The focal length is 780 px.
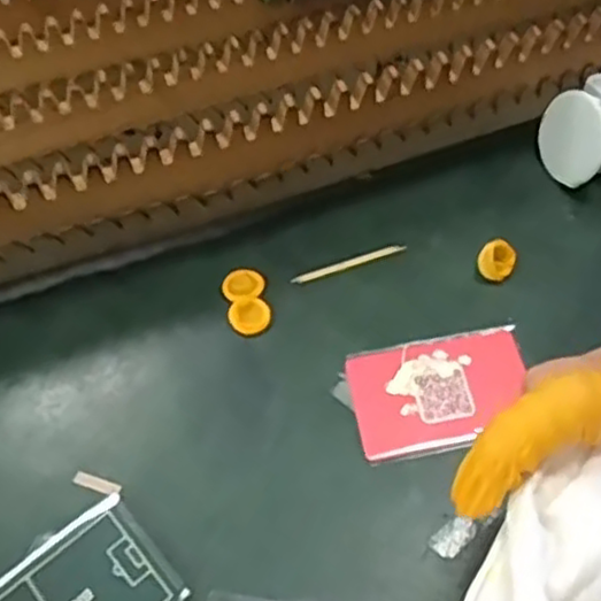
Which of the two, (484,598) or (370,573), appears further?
(370,573)

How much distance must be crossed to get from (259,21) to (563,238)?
8.65 inches

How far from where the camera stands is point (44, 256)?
0.402 meters

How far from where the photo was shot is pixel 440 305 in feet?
1.335

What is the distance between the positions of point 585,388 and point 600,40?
27.9 centimetres

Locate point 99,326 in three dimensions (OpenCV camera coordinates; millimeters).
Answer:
(-103, 13, 412)

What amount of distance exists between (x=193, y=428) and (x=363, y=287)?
0.372ft

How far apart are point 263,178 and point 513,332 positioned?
0.152 meters

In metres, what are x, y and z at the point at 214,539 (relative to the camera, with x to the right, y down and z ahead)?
(-0.036, 0.101, 0.343)

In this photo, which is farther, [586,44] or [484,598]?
[586,44]

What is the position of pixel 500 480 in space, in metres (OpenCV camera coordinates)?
(0.057, 0.051, 0.222)

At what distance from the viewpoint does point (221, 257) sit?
428mm

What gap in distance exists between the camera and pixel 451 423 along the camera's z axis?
1.207 ft

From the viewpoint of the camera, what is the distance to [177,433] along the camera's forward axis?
373 millimetres

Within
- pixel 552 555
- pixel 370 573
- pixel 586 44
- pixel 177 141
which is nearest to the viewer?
pixel 552 555

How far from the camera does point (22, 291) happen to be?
16.85 inches

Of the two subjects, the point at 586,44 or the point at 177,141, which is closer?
the point at 177,141

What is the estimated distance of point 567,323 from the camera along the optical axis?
39.9cm

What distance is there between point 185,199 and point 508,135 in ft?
0.645

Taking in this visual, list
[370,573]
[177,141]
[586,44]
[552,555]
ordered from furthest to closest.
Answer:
[586,44]
[177,141]
[370,573]
[552,555]

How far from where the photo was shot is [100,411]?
383 millimetres

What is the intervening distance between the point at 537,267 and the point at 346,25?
6.69 inches

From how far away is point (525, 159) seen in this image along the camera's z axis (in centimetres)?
45.4
